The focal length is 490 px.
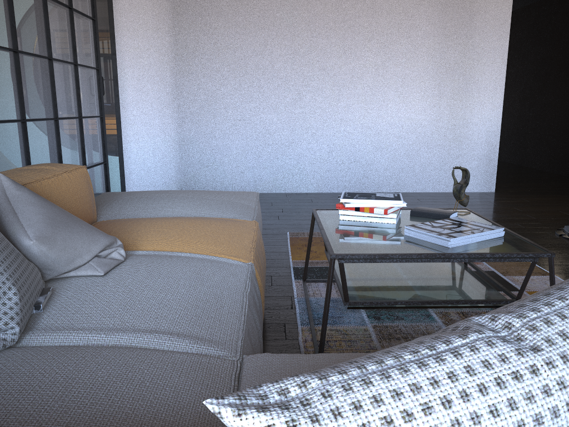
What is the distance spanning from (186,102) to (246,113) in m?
0.62

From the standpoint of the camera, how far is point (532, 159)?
7.42m

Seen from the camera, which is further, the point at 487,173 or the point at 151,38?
the point at 487,173

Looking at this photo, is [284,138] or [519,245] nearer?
[519,245]

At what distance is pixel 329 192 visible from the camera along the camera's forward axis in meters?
5.27

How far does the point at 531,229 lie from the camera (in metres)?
3.67

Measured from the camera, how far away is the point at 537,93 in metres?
7.26

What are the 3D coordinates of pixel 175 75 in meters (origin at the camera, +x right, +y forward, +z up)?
(-1.10, 4.97, 1.43)

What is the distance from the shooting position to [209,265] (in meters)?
1.58

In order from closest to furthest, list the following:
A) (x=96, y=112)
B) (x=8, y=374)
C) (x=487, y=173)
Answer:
1. (x=8, y=374)
2. (x=96, y=112)
3. (x=487, y=173)

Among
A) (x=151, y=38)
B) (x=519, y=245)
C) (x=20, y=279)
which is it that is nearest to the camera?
(x=20, y=279)

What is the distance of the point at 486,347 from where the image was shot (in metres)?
0.39

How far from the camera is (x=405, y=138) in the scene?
17.0ft

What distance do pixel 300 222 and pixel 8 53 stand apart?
2234 mm

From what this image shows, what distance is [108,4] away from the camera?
4.82 meters

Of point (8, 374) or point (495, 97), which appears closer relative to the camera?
point (8, 374)

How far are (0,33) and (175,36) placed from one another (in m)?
2.51

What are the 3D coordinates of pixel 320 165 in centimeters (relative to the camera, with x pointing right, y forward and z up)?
(38, 521, 54)

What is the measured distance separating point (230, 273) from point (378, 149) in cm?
391

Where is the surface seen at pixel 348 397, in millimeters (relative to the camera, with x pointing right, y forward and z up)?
(45, 348, -128)

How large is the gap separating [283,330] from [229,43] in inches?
145

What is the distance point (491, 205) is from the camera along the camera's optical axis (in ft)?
15.0

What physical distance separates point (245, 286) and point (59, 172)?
1064 millimetres
